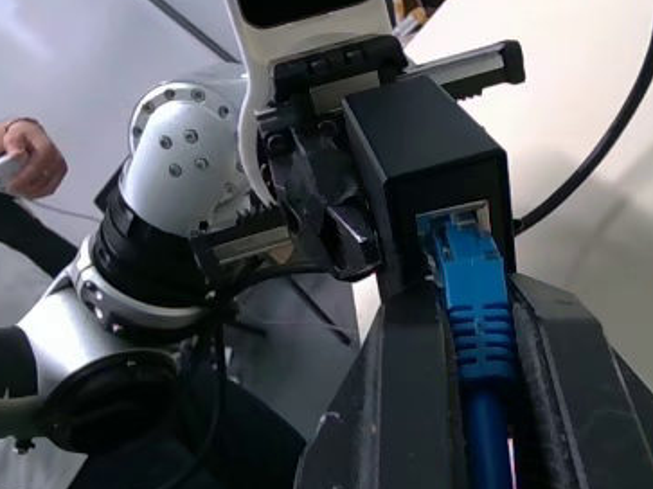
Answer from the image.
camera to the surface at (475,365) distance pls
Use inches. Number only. 3.0
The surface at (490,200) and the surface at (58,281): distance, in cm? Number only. 28.5
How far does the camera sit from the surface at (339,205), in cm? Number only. 13.9
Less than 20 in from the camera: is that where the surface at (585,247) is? yes
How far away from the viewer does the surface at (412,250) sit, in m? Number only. 0.119
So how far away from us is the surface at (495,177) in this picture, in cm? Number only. 11.7
